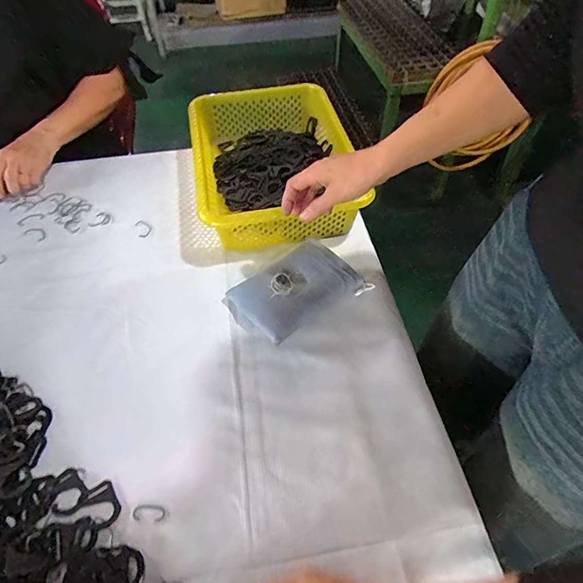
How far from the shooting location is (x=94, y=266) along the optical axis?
61.9 cm

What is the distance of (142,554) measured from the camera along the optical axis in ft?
1.29

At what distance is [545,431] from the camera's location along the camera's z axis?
1.313ft

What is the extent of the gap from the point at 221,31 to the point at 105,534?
8.838 feet

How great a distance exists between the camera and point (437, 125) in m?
0.40

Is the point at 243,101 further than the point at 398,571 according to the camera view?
Yes

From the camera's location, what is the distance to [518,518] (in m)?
0.47

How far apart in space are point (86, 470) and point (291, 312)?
294 millimetres

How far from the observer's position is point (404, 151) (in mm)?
422

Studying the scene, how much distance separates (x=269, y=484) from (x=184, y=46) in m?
2.65

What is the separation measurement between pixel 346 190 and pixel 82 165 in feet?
1.92

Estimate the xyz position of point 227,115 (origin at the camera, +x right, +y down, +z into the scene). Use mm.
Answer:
(-126, -345, 792)

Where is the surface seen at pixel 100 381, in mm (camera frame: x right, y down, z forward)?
(-241, 114, 509)

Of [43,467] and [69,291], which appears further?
[69,291]

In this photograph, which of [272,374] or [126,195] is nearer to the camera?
[272,374]

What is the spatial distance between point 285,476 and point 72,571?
0.22 m

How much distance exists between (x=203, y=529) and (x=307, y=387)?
0.610ft

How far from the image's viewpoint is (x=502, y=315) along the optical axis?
48.7 cm

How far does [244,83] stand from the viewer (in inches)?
97.81

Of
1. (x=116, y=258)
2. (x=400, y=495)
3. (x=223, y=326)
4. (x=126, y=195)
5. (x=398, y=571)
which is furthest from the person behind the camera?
(x=126, y=195)

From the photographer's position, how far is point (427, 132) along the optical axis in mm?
406

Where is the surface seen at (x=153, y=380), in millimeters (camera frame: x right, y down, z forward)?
(-176, 114, 514)

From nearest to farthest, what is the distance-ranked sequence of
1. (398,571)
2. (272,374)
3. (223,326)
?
(398,571) < (272,374) < (223,326)
